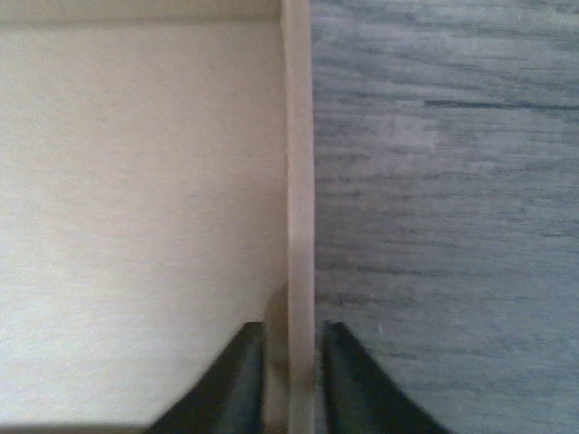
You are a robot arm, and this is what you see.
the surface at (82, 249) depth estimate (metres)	0.109
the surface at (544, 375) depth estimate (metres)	0.103
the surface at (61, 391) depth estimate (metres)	0.107
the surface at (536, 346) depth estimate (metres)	0.104
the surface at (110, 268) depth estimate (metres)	0.108
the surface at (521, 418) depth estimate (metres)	0.103
